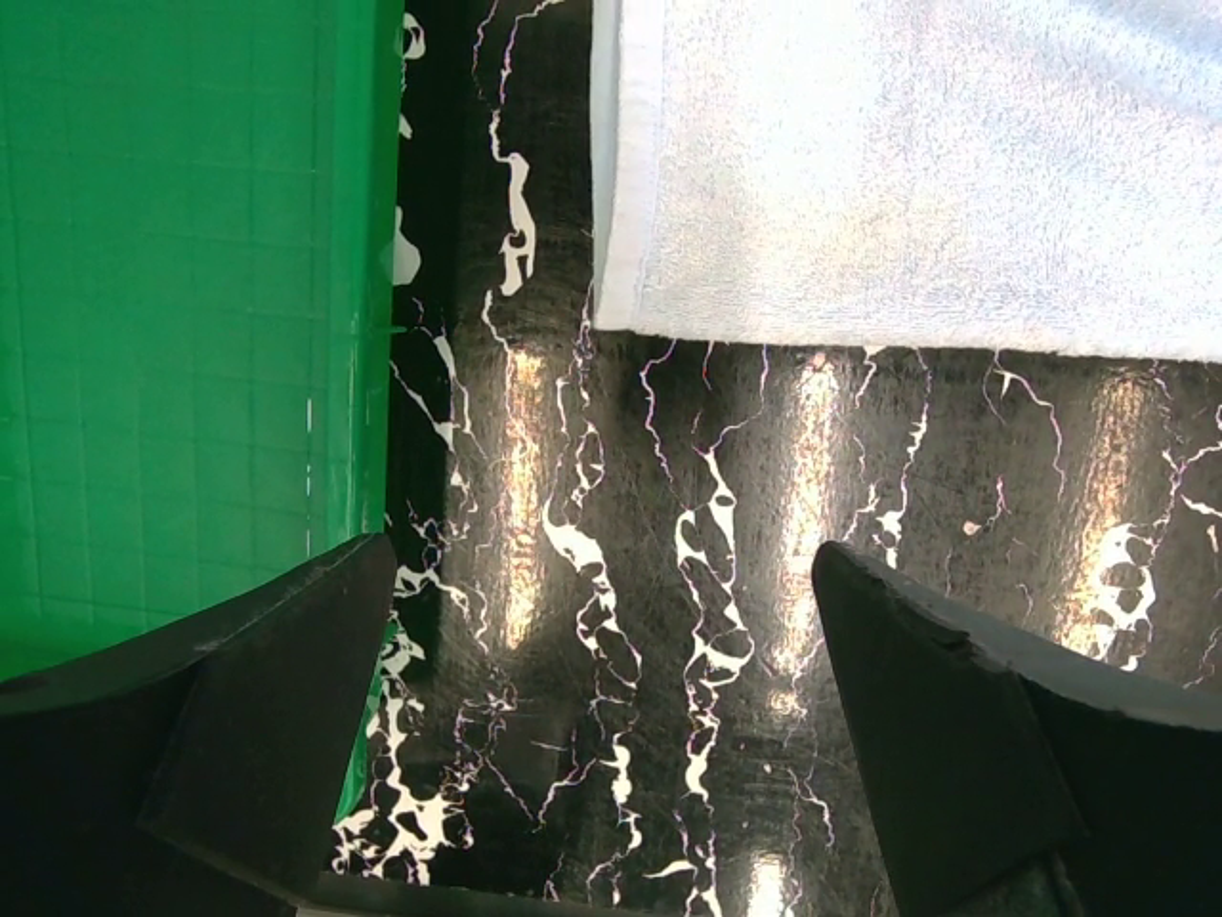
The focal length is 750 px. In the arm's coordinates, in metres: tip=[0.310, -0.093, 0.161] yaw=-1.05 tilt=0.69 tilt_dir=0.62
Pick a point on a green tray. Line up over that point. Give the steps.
Green tray: pixel (197, 151)
Going straight down, the gripper lands at: (638, 446)
Gap right in the picture ≈ -0.177 m
Gap up in the picture ≈ 0.114 m
Picture right, in the arm's axes = (cos(yaw), sin(yaw)) = (cos(-1.05), sin(-1.05)) = (0.498, -0.867)
Picture up, in the arm's axes = (-sin(yaw), cos(yaw)) = (0.867, 0.498)
Move = gap right × picture right + gap up × picture up = -0.177 × (0.498, -0.867) + 0.114 × (0.867, 0.498) = (0.011, 0.210) m
Goal = tip + move = (0.310, -0.093) + (0.011, 0.210) = (0.321, 0.117) m
Length of the move = √(0.011² + 0.210²) = 0.210 m
Lined up before the move (within 0.02 m)? 0.210 ≥ 0.02, so no
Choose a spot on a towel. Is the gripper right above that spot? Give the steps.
Towel: pixel (871, 172)
Going straight down, the gripper lands at: (638, 446)
Gap right in the picture ≈ 0.083 m
Gap up in the picture ≈ 0.104 m
Picture right, in the arm's axes = (cos(yaw), sin(yaw)) = (cos(-1.05), sin(-1.05)) = (0.498, -0.867)
Picture up, in the arm's axes = (-sin(yaw), cos(yaw)) = (0.867, 0.498)
Move = gap right × picture right + gap up × picture up = 0.083 × (0.498, -0.867) + 0.104 × (0.867, 0.498) = (0.132, -0.020) m
Goal = tip + move = (0.310, -0.093) + (0.132, -0.020) = (0.442, -0.113) m
Length of the move = √(0.132² + (-0.020)²) = 0.134 m
Lined up (within 0.02 m)? 0.134 ≥ 0.02, so no
